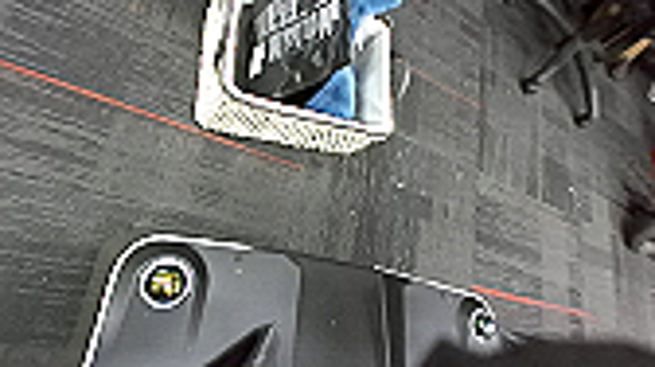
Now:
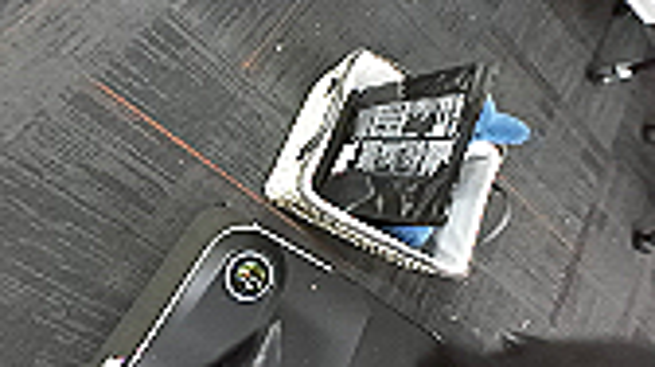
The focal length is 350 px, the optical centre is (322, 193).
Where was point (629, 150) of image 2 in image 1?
[498, 15]
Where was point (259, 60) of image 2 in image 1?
[145, 1]
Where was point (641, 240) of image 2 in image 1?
[527, 84]
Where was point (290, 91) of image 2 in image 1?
[187, 24]
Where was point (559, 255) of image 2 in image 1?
[469, 114]
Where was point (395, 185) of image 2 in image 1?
[304, 57]
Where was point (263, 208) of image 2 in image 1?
[201, 138]
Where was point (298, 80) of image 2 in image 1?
[191, 11]
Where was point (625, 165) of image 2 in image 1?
[498, 28]
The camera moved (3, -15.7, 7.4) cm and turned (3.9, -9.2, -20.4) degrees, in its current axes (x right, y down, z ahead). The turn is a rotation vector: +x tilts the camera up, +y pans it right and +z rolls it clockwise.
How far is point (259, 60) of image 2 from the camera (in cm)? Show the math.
Match in image 1: (145, 1)
Lens distortion: small
Corrected for the turn = (145, 1) rotated by (-3.9, 9.2, 20.4) degrees = (280, 3)
Disparity in y = 3 - 60 = -57 px
Pixels from centre = 3 - 193 = -190 px
Depth = (focal length * move down - pixels from centre * move ahead) / disparity = (350 * (-15.7) - (-190) * 7.4) / (-57) = (-5495 - (-1406)) / (-57) = -4089 / (-57) = 71.7 cm
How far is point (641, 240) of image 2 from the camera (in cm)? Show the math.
Match in image 1: (527, 84)
Lens distortion: small
Corrected for the turn = (527, 84) rotated by (-3.9, 9.2, 20.4) degrees = (632, 194)
Disparity in y = 194 - 240 = -46 px
Pixels from centre = 194 - 193 = 1 px
Depth = (focal length * move down - pixels from centre * move ahead) / disparity = (350 * (-15.7) - 1 * 7.4) / (-46) = (-5495 - 7.4) / (-46) = -5502.4 / (-46) = 119.6 cm
